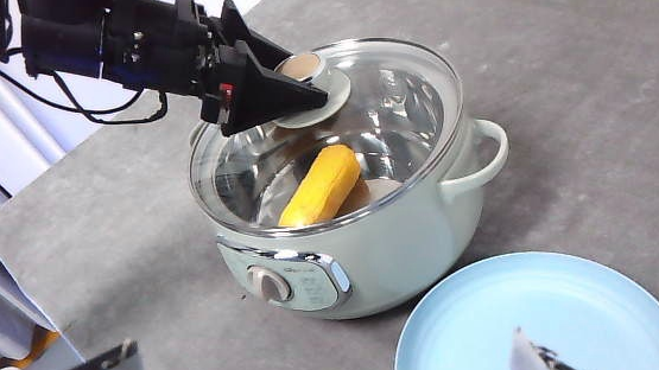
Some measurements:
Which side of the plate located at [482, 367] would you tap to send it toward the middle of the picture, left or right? Right
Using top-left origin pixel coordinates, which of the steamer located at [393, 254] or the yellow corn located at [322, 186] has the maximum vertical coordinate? The steamer
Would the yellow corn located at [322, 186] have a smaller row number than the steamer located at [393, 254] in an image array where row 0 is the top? Yes
